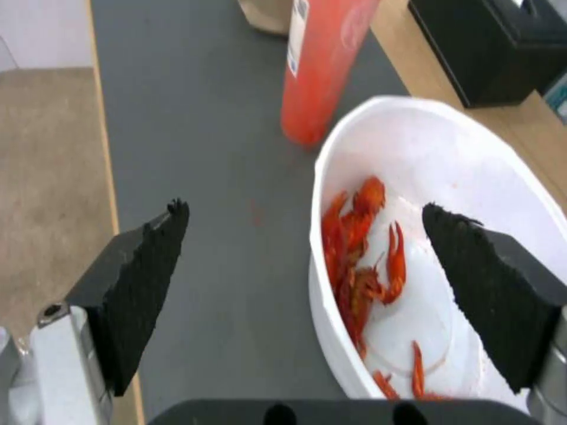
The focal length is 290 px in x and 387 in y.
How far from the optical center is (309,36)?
9.69 inches

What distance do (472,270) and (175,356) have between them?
0.717 ft

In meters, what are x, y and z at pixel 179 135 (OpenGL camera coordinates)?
(-0.115, 0.064, -0.313)

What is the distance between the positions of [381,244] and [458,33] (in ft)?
1.04

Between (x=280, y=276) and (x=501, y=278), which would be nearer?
(x=501, y=278)

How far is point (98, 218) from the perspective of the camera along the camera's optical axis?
991 millimetres

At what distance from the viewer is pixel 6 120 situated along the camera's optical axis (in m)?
1.06

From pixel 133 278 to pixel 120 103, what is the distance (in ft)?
0.95

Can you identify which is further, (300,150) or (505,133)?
(505,133)

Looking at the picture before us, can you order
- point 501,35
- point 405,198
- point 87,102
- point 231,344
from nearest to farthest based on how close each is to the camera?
1. point 231,344
2. point 405,198
3. point 501,35
4. point 87,102

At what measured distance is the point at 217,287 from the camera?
26.0 cm

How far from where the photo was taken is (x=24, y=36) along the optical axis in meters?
1.10

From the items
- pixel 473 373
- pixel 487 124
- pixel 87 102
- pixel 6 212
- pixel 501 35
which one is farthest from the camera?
pixel 87 102

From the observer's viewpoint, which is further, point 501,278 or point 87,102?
point 87,102

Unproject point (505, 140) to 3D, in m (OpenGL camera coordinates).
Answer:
(0.340, 0.084, -0.437)

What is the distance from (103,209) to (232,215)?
926 millimetres

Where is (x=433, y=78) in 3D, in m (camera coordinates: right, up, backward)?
(0.238, 0.162, -0.456)

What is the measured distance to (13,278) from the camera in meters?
0.88

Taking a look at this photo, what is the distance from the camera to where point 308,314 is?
0.880ft

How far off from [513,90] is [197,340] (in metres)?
0.53

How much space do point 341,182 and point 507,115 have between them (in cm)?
36.1

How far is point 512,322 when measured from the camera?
0.261 ft

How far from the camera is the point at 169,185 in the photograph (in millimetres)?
288
